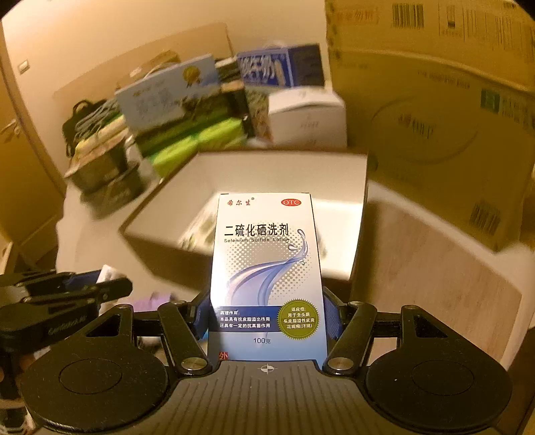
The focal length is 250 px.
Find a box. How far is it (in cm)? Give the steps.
Pixel: (266, 295)
Edge pixels: (212, 277), (320, 279)
Size in pixels = sqrt((320 - 212)^2 + (279 - 277)^2) = 108 px
Actual size: about 5.5 cm
Depth = focal length * actual size / size in pixels = 250 * 5.5 / 108 = 12.7 cm
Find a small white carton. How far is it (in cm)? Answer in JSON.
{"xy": [305, 116], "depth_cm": 37.9}
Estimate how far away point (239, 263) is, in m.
0.13
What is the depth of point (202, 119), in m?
0.61
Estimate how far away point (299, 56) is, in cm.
41.8
